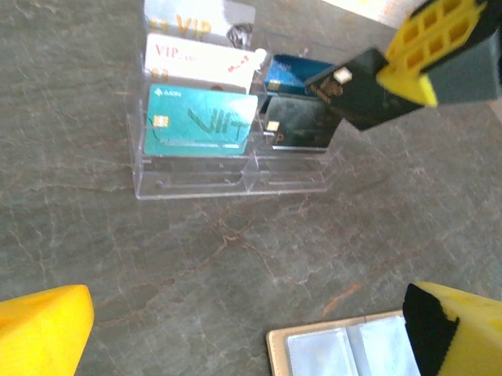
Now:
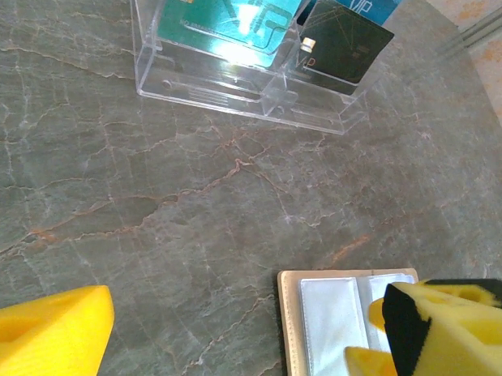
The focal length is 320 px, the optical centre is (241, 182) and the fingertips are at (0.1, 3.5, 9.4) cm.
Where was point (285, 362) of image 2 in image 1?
out of view
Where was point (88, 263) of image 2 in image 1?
[105, 347]
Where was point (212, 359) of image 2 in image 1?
out of view
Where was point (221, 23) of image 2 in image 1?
[195, 134]
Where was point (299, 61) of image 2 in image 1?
[268, 141]
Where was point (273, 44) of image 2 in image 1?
[242, 137]
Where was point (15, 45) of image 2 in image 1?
[44, 184]
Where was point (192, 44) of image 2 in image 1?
[174, 154]
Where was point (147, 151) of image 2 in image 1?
[146, 245]
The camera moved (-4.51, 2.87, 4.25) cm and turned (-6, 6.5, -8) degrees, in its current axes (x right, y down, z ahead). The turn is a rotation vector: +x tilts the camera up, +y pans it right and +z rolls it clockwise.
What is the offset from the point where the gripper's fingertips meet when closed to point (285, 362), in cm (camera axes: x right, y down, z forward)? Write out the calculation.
In image 1: out of view, so can't triangulate
Depth: about 18.8 cm
Right of the camera = (x - centre x) * depth / focal length = (285 - 241) * 18.8 / 320 = 2.6 cm
Down from the camera = (y - centre y) * depth / focal length = (362 - 182) * 18.8 / 320 = 10.6 cm
Offset = (right, down, depth) - fingertips = (2.6, 10.6, 18.8) - (0.1, 3.5, 9.4) = (2.5, 7.1, 9.4) cm
Between the fingers? no
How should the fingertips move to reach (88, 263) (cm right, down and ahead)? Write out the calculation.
In image 1: (105, 347)
Lens distortion: small
Without the rotation = (105, 347) rotated by (6, -6.5, 8) degrees = (47, 292)
Shift in x = 47 - 88 = -41 px
Pixels from centre = 47 - 241 = -194 px
Depth = (focal length * move right - pixels from centre * move ahead) / shift = (320 * (-4.51) - (-194) * 4.25) / (-41) = (-1443.2 - (-824.5)) / (-41) = -618.7 / (-41) = 15.1 cm
Right of the camera = (x - centre x) * depth / focal length = (88 - 241) * 15.1 / 320 = -7.2 cm
Down from the camera = (y - centre y) * depth / focal length = (263 - 182) * 15.1 / 320 = 3.8 cm
Offset = (right, down, depth) - fingertips = (-7.2, 3.8, 15.1) - (0.1, 3.5, 9.4) = (-7.3, 0.3, 5.7) cm
Between the fingers? no
